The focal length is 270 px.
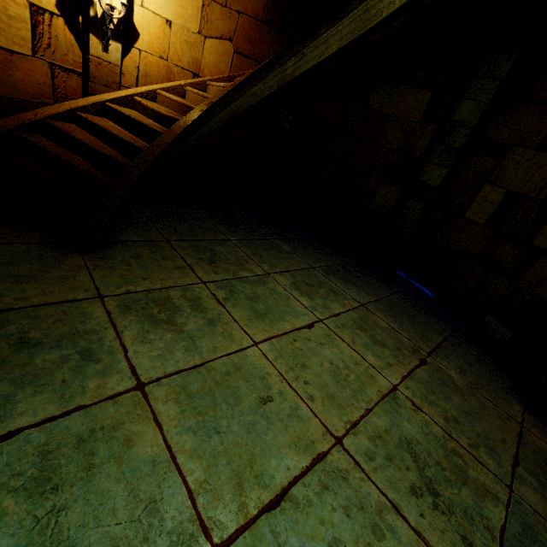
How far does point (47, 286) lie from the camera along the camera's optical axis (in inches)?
101

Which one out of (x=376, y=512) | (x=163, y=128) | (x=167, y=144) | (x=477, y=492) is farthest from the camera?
(x=163, y=128)

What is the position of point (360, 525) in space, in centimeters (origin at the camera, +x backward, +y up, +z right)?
(-173, -159, 55)

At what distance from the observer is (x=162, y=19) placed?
483 centimetres

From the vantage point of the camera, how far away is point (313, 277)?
4645 mm

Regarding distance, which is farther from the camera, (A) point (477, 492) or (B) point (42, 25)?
(B) point (42, 25)

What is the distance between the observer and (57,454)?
1539 mm

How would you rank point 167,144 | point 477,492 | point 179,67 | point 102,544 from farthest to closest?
point 179,67 → point 167,144 → point 477,492 → point 102,544

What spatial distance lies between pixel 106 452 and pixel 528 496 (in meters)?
3.34

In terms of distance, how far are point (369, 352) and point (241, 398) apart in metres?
1.82

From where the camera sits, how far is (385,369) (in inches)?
124

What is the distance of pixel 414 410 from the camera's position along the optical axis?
9.00ft

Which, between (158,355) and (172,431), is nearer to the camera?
(172,431)

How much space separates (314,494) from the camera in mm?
1792

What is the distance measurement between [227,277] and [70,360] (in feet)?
6.62

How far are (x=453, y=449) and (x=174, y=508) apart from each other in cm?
240

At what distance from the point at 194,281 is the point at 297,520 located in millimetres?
2503

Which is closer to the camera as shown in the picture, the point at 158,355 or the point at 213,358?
the point at 158,355

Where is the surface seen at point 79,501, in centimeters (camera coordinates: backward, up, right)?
(-141, -117, -100)

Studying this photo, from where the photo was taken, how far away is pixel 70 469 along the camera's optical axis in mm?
1501

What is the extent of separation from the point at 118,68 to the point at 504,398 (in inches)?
302

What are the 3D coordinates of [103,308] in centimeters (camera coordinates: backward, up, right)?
(-255, -33, -158)

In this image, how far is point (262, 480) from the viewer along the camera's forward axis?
1.76m
